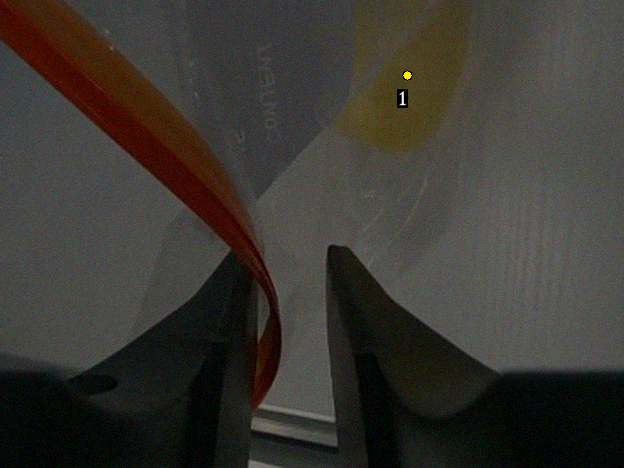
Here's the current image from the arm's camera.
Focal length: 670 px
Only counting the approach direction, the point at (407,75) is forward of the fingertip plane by 171 millimetres.
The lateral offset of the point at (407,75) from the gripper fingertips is 57 millimetres right.
